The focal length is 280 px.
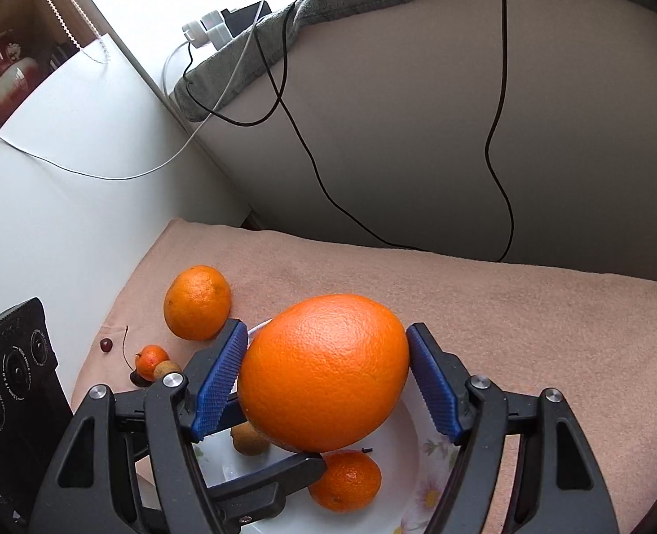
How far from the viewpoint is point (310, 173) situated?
37.7 cm

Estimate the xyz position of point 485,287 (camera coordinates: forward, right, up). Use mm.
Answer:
(157, 100, -14)

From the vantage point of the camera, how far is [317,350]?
0.288ft

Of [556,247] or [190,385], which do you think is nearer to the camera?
[190,385]

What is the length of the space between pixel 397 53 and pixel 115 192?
45.6 centimetres

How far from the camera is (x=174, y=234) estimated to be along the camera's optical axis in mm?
413

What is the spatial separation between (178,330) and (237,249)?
4.57 inches

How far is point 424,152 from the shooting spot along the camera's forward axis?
25.7cm

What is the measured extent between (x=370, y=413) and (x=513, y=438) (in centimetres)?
9.4

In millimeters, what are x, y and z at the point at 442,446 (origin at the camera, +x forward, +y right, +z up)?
(99, 52, -83)

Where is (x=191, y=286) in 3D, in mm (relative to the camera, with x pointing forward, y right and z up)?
(211, -113, -17)

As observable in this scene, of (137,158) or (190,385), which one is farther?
(137,158)

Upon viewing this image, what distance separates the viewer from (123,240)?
0.379 metres

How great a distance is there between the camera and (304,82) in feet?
0.809

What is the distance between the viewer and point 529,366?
117 millimetres

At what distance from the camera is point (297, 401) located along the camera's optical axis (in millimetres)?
81

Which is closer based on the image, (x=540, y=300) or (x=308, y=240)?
(x=540, y=300)

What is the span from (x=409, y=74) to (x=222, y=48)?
238mm

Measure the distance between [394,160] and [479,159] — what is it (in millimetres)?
96

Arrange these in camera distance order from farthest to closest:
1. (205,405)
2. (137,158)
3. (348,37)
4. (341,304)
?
(137,158)
(348,37)
(341,304)
(205,405)

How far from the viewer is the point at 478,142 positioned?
0.703 ft

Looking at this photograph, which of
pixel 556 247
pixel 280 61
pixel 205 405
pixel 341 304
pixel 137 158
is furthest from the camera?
pixel 137 158
